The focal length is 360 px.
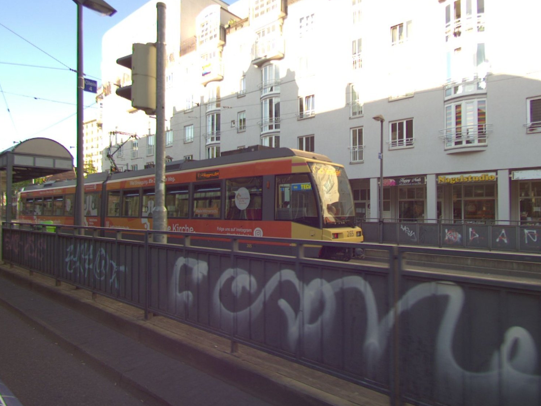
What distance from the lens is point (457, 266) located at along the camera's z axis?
9.31 metres

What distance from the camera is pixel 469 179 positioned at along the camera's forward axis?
58.8 feet

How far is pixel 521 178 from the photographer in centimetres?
1656

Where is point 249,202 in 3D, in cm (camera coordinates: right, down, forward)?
(-61, -2, 1059)

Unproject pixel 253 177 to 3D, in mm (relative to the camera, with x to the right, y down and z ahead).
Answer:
(-499, -726, 10544)

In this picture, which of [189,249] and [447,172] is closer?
[189,249]

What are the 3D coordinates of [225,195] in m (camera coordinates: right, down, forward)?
(-1.75, -0.27, 14.05)

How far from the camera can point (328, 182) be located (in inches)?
457

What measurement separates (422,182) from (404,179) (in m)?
0.98

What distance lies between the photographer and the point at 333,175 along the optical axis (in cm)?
1072

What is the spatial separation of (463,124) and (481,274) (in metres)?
11.5

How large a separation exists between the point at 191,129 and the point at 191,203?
22.6 meters

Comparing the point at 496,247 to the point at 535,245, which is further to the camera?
the point at 496,247

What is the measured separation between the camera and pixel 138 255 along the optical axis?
1320 cm

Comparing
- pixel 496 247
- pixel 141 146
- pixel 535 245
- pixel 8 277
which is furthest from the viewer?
pixel 141 146

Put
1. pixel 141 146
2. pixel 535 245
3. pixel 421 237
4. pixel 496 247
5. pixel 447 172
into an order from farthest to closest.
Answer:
pixel 141 146 > pixel 447 172 > pixel 421 237 > pixel 496 247 > pixel 535 245

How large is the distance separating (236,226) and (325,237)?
292cm

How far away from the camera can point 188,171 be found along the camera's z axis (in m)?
13.1

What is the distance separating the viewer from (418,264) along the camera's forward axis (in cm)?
984

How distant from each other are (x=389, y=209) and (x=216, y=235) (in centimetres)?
1551

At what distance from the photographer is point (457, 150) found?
17945 mm

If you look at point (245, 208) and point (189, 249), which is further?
point (189, 249)

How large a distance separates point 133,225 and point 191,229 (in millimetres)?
4183
